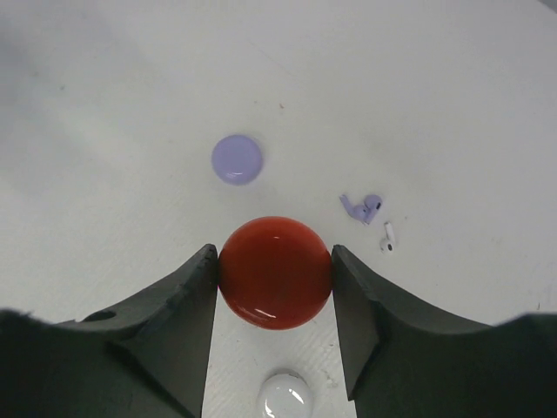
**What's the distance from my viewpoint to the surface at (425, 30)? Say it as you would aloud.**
three hundred seventy-two millimetres

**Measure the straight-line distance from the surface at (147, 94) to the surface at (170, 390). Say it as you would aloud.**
three hundred forty-five millimetres

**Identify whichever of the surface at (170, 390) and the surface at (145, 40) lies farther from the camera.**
the surface at (145, 40)

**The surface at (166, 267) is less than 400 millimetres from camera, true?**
yes

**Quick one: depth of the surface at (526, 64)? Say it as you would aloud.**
three hundred sixty-five millimetres

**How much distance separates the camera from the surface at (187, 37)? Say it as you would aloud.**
three hundred seventy-one millimetres

